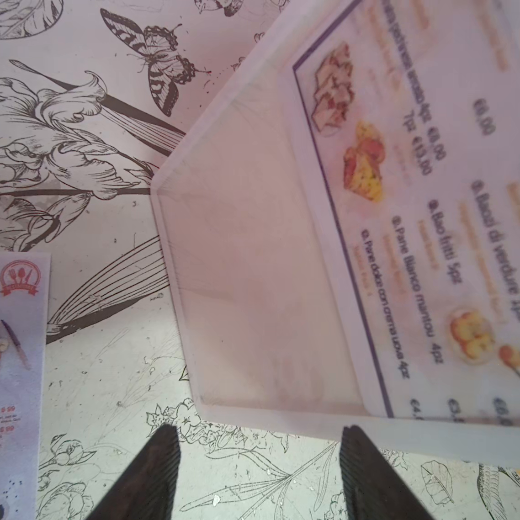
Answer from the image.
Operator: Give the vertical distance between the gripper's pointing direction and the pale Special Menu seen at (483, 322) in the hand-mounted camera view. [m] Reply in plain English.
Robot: Just 0.036 m up.
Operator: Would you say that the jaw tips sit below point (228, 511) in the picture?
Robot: No.
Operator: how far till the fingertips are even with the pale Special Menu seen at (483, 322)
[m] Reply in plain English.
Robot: Looks like 0.009 m.
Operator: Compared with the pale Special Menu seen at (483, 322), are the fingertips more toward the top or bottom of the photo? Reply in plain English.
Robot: The fingertips are nearer the bottom of the photo than the pale Special Menu seen at (483, 322).
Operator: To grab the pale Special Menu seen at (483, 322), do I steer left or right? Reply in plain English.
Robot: I'm going with right.
